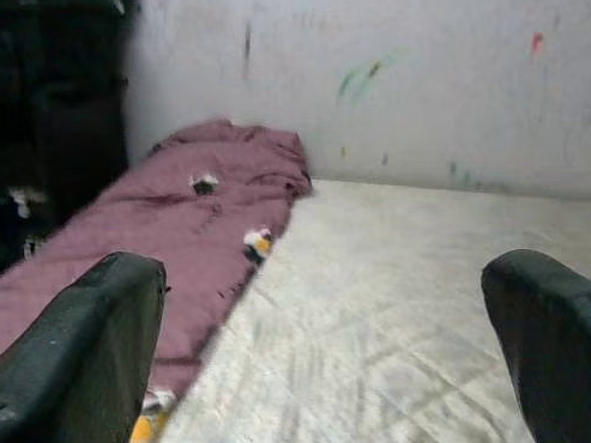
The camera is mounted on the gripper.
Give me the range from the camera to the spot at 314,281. That's 86.4 cm.
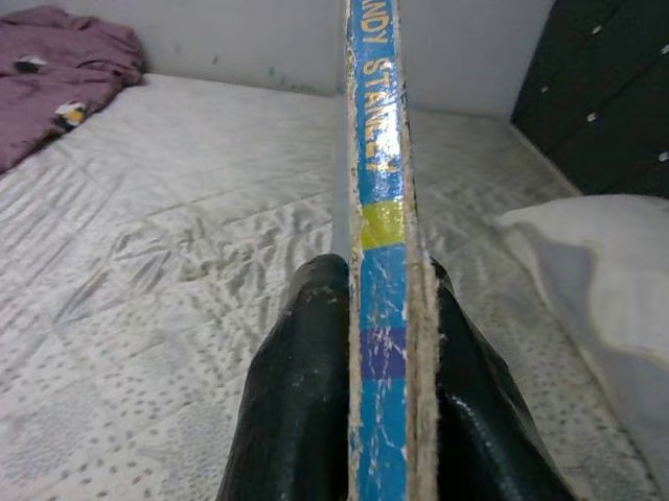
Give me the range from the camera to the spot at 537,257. That's 70.3 cm.
